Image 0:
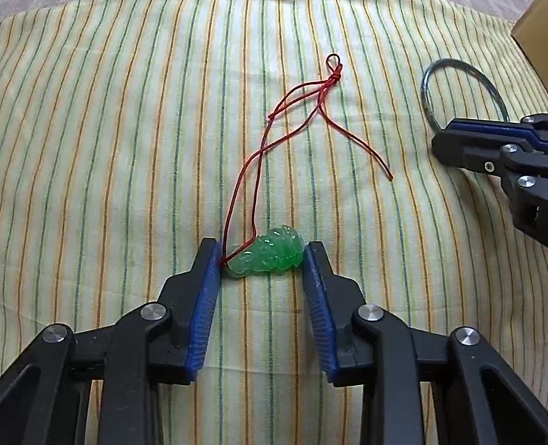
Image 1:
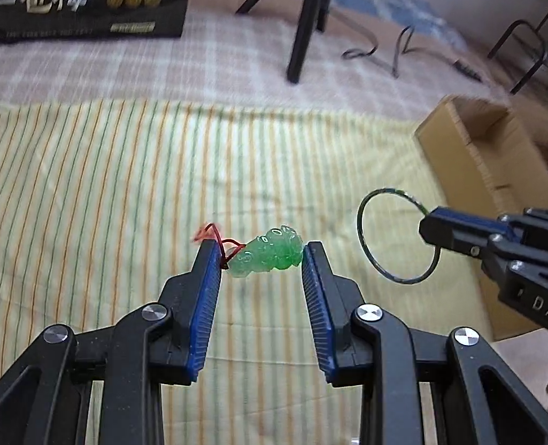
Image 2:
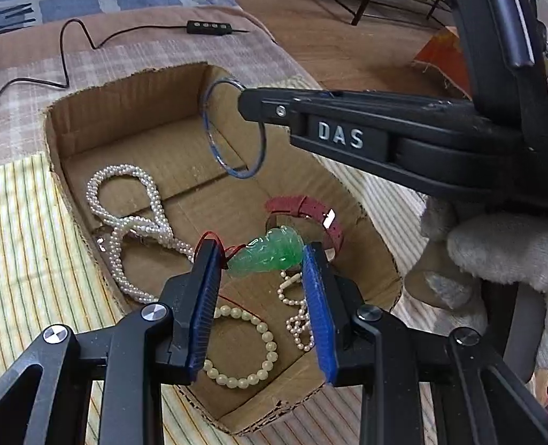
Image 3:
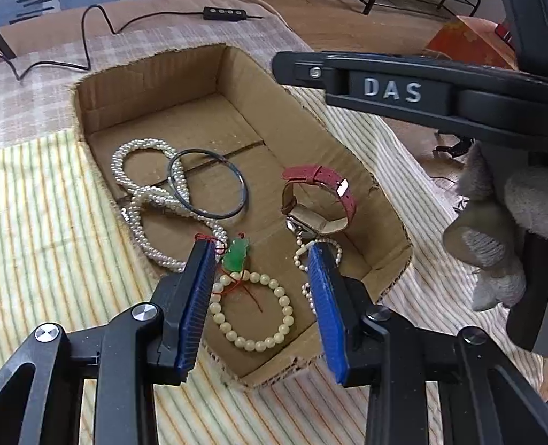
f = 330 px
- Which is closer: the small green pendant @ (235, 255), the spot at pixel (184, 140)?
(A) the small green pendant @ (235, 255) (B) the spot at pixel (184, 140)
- A
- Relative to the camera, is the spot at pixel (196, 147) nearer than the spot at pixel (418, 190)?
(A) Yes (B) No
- A
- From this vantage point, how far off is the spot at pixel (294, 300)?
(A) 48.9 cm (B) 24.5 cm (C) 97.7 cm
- B
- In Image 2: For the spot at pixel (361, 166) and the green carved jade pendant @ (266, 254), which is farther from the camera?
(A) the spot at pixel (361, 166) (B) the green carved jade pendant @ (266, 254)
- B
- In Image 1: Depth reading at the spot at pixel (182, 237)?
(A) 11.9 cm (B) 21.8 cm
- B
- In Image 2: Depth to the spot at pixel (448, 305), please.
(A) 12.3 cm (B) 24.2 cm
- A
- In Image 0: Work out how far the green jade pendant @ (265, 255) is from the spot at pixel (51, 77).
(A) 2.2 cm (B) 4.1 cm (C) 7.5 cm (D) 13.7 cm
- D
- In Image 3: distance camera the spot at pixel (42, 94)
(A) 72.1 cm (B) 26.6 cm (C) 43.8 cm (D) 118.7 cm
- B
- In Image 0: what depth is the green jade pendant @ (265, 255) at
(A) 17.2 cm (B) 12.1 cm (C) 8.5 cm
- B
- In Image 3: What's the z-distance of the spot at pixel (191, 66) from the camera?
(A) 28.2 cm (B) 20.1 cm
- A
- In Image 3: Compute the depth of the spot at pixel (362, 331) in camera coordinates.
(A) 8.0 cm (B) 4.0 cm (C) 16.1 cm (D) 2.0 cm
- A
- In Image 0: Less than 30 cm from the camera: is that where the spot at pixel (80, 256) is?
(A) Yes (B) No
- A
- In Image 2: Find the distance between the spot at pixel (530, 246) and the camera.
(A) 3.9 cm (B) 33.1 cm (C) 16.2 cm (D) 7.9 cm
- D
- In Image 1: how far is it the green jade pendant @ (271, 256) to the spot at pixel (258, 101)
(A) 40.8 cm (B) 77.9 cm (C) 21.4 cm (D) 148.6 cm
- C
